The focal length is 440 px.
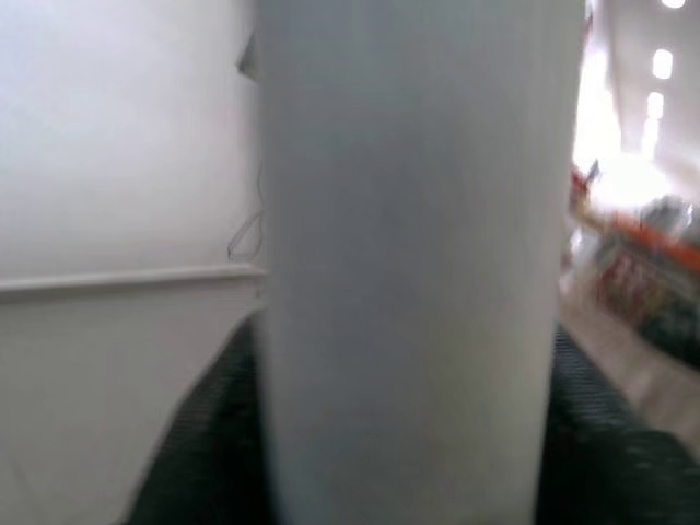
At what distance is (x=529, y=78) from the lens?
0.158ft

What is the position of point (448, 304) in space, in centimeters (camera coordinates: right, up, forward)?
(1.3, -0.5, 5.7)

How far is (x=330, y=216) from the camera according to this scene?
0.06 meters

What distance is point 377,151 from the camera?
0.05m

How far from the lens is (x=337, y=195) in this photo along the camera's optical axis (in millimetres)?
54

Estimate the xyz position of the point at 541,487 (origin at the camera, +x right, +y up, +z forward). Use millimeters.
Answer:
(25, -30, 60)

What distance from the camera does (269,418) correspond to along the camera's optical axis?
6.0 centimetres

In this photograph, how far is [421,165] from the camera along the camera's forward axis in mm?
52

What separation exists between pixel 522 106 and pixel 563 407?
0.04 metres

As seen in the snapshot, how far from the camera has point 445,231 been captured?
0.06m

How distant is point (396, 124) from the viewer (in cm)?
5.0

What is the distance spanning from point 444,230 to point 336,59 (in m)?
0.02

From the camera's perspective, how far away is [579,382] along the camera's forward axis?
0.06 metres

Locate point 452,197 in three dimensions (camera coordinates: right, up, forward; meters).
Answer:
(0.012, 0.008, 0.053)

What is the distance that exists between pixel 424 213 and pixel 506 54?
0.063 ft
